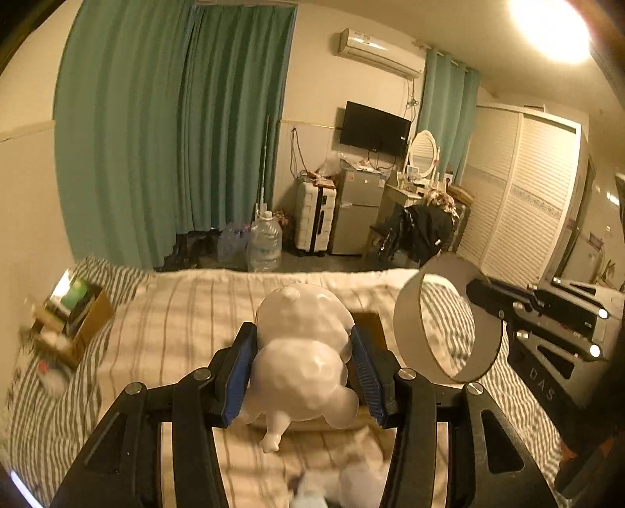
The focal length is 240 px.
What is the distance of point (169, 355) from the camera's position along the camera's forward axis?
335 millimetres

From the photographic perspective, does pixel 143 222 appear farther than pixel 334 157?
No

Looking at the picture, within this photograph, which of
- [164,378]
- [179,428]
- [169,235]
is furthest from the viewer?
[169,235]

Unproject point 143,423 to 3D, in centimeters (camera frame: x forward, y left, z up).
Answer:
(4.8, 4.7, -4.6)

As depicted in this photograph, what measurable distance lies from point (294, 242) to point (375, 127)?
139.1 centimetres

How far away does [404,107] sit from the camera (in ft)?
6.391

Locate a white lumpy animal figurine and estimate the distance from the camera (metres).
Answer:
(303, 352), 0.091 metres

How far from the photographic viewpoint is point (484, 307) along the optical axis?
0.127 meters

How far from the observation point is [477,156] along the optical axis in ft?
6.875

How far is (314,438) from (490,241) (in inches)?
108.55

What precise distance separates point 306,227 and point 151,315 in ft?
5.648

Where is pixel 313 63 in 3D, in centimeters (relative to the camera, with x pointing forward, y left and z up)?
(162.1, -9.5, 188.9)

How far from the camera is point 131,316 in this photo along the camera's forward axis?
1.214 feet

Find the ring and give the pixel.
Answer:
[407, 329]

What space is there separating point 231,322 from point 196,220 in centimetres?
207.4

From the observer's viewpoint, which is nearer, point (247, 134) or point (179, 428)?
point (179, 428)

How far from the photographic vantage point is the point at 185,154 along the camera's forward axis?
1818 mm

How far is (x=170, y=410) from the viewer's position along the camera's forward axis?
0.058 metres

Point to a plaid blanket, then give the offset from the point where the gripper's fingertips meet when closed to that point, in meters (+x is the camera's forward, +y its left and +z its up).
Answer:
(188, 325), offset (0.275, 0.215, -0.073)

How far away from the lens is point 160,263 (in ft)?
5.372
